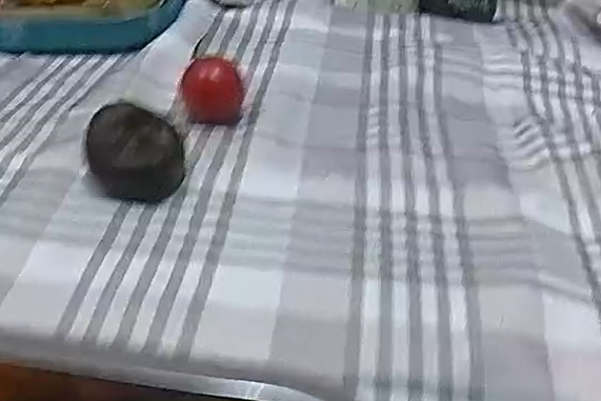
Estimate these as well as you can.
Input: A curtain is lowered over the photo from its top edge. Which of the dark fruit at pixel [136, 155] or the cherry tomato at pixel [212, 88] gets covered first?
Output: the cherry tomato
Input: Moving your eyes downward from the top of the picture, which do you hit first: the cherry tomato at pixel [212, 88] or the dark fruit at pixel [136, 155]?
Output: the cherry tomato
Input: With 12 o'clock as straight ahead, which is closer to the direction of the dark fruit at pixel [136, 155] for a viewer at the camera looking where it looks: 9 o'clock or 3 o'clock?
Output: 9 o'clock
